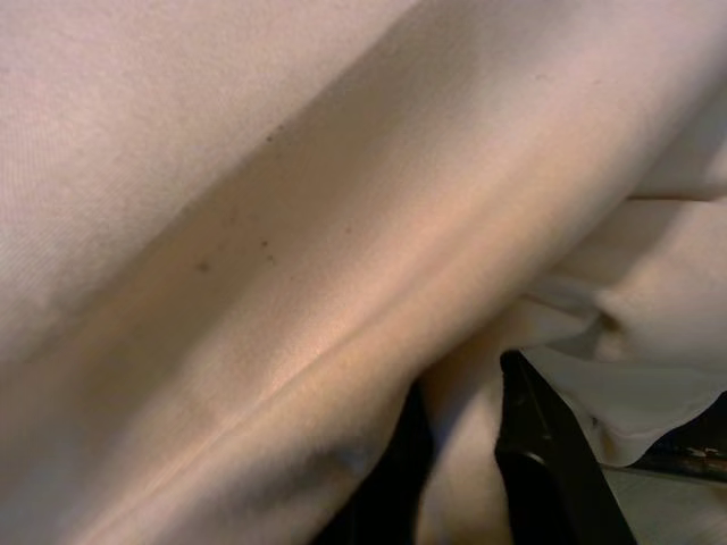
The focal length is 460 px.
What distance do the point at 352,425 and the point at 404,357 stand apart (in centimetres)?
1.2

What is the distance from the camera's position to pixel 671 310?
0.083 m

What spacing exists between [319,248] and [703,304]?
7.0cm

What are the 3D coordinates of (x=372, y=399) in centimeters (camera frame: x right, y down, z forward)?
(0.1, 1.9, 6.5)

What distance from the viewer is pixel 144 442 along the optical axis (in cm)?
7.0

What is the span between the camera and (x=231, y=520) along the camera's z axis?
60 mm

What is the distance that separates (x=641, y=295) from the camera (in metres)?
0.083

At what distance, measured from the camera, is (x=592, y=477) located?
65 millimetres

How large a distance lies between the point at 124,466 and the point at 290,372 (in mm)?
31

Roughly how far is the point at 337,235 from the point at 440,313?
0.020 metres

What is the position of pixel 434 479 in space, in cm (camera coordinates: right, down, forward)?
(1.1, 3.2, 6.8)

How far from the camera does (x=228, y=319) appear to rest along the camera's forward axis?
73mm

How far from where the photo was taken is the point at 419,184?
7.4 centimetres

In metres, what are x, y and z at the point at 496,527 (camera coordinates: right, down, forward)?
(0.019, 0.038, 0.067)

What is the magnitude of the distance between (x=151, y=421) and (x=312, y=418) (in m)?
0.027

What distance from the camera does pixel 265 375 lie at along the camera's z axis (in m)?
0.070

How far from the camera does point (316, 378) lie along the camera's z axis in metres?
0.064

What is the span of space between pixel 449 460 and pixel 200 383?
3.9cm
